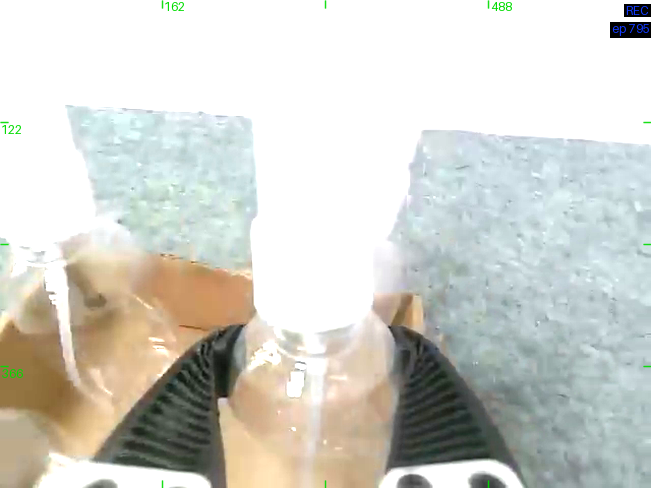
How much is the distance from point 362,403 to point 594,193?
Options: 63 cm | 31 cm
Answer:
31 cm
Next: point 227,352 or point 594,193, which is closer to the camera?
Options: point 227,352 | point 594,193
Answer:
point 227,352
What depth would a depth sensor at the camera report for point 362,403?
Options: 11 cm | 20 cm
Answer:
11 cm
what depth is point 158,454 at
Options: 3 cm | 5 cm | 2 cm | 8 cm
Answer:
8 cm
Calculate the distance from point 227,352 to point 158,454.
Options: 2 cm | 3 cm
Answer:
3 cm
